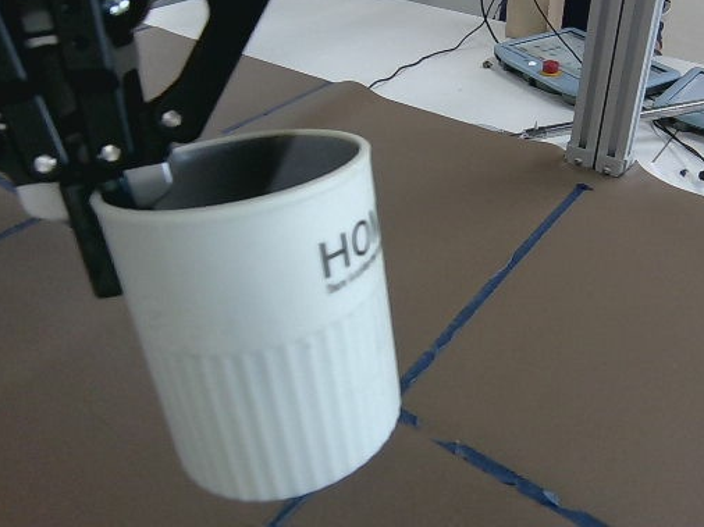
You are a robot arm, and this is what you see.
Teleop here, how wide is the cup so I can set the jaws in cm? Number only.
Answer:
7.8
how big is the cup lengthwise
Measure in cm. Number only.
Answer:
12.2
